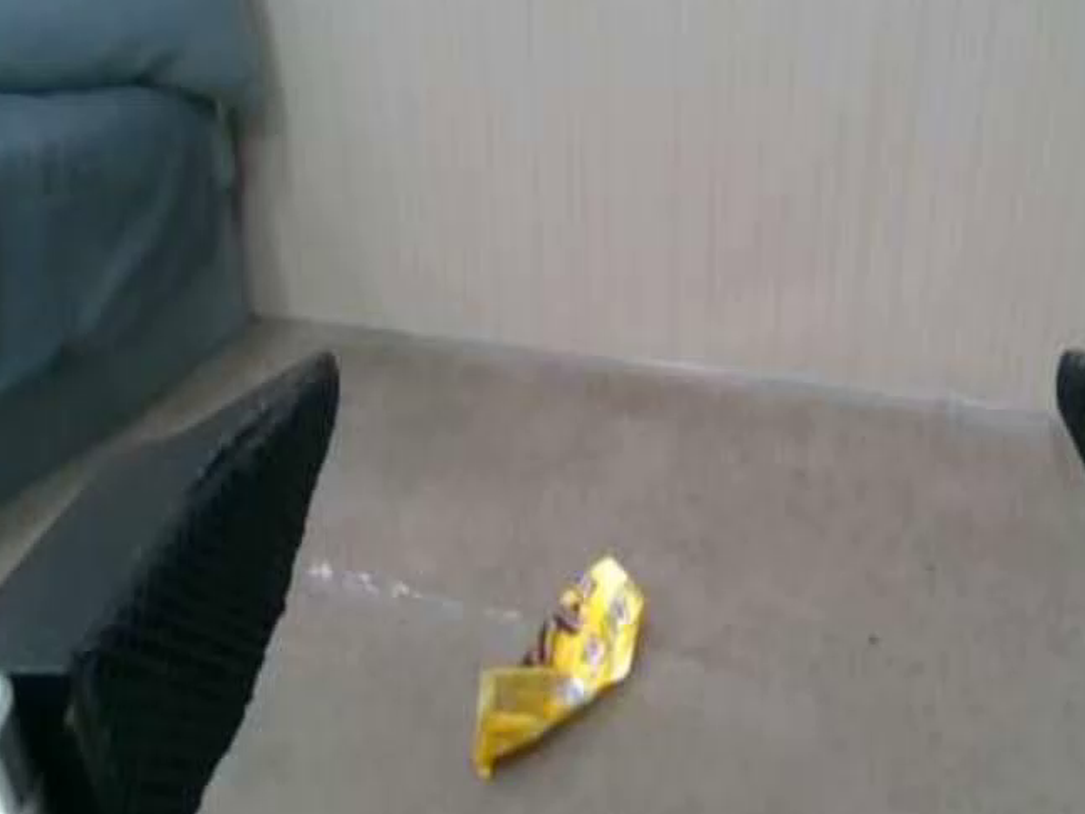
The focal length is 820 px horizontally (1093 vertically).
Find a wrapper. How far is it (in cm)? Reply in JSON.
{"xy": [560, 668], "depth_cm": 69.2}
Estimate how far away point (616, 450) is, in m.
0.998
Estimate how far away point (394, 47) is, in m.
1.102
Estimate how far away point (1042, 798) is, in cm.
61.7
